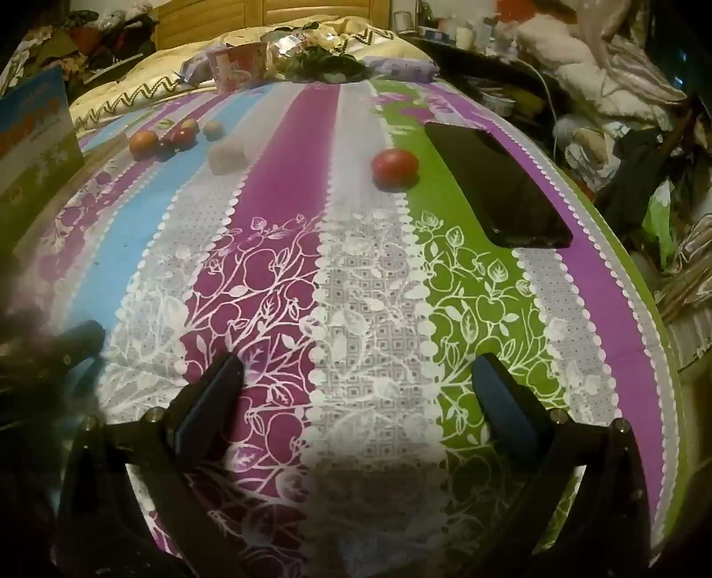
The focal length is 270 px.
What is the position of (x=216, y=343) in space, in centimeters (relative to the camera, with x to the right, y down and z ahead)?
(-5.8, 2.6, 10.5)

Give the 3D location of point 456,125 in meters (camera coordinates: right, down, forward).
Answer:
(0.116, -0.175, 0.249)

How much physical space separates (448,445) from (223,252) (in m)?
0.141

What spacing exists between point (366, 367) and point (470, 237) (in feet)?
0.317

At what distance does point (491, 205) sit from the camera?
0.155 metres

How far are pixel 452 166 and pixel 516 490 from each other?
20.7 cm

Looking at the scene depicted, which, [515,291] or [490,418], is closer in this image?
[490,418]

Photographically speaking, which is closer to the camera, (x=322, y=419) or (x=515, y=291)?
(x=322, y=419)

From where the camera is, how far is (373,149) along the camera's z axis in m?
0.205

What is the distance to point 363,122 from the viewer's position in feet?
0.796

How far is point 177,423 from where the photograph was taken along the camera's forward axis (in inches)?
2.40

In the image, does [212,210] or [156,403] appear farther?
[212,210]

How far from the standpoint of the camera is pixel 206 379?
0.270ft

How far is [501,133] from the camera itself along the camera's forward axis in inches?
9.74

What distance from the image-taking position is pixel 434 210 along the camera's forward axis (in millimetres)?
159

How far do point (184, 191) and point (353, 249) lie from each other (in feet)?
0.485

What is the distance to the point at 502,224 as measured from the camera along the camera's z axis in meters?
0.145

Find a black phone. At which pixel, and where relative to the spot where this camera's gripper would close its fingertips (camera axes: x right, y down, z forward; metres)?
(498, 182), offset (0.108, -0.111, 0.042)
